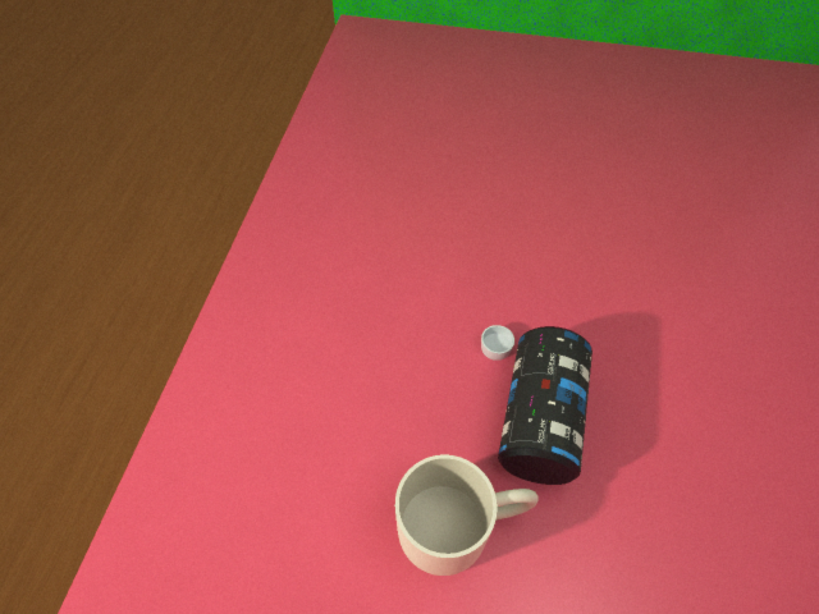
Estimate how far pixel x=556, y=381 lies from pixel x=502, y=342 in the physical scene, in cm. 10.2
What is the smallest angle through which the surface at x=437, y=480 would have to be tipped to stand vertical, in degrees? 1
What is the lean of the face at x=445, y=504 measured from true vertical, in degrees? 90
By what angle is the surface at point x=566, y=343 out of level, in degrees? 9
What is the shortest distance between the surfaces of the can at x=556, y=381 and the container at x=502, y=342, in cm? 0.8
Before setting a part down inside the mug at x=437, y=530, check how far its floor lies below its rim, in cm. 6.5
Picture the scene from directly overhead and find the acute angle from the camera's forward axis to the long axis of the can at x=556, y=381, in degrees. 15
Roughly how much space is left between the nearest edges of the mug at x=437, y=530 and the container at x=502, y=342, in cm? 12.8
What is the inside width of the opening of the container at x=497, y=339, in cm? 2.9
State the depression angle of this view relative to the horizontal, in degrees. 56
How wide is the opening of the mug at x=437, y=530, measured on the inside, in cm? 6.8
